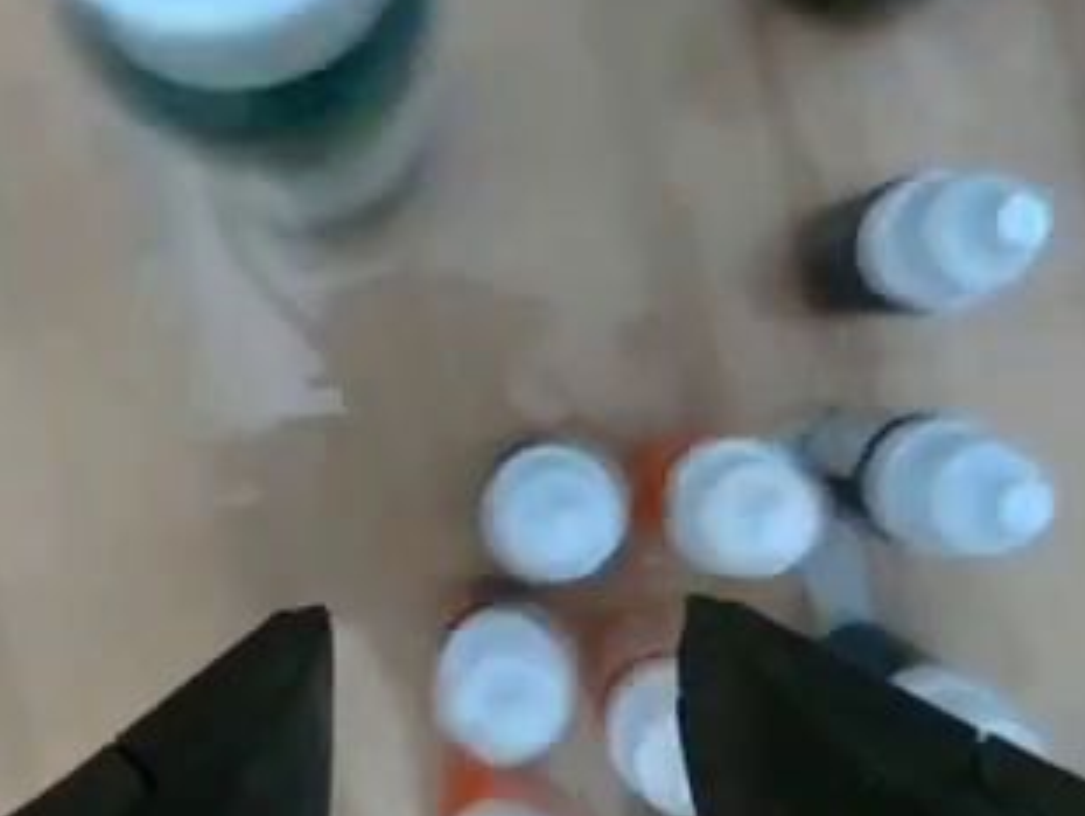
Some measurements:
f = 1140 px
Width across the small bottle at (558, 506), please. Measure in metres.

Around 0.022 metres across.

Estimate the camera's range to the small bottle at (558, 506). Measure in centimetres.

It's about 16.8 centimetres away.

